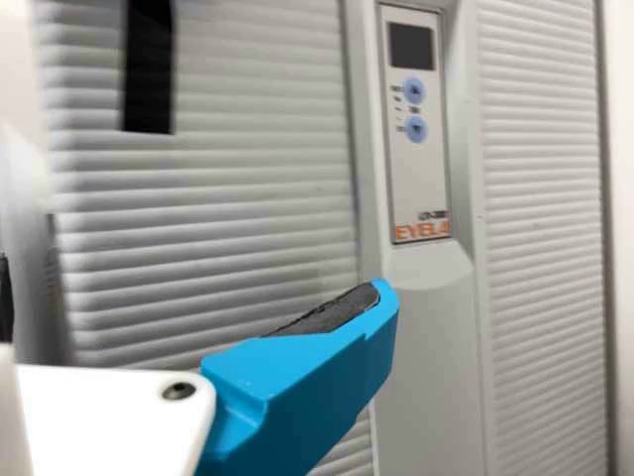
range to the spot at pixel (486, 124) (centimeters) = 19.6
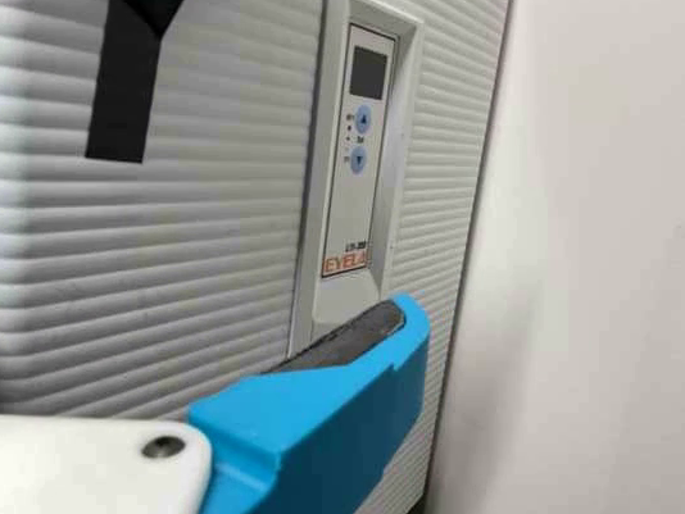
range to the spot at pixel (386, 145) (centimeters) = 24.2
